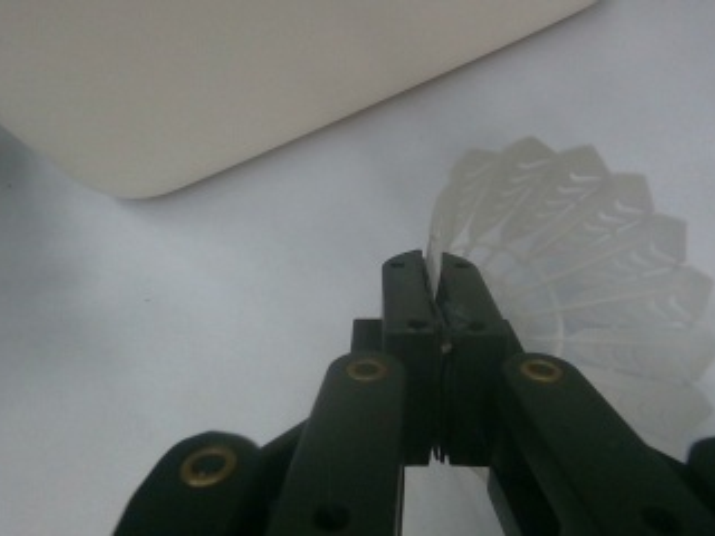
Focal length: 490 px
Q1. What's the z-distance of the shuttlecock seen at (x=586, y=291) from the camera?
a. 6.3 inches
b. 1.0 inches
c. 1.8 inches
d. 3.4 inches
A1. a

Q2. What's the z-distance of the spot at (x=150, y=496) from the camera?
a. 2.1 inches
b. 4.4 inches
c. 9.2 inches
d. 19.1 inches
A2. a

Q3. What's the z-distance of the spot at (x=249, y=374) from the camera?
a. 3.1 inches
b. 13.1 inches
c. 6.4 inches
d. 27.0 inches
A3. c

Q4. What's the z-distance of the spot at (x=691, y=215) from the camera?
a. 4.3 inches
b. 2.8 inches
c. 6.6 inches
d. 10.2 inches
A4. c

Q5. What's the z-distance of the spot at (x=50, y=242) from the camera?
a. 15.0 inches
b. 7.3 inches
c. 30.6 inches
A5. b

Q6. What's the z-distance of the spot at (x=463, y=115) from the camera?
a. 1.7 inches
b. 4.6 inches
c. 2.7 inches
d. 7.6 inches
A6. d

